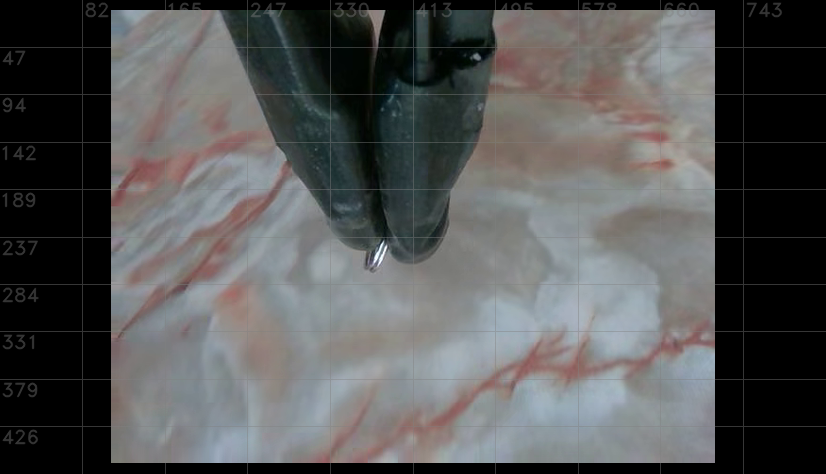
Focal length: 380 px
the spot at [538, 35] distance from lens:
32.9 centimetres
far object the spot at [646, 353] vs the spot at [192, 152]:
the spot at [192, 152]
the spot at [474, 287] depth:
20.8 centimetres
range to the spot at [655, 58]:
27.9 centimetres
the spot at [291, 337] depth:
21.8 centimetres
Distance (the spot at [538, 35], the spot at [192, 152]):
33.0 centimetres
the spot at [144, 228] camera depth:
30.3 centimetres
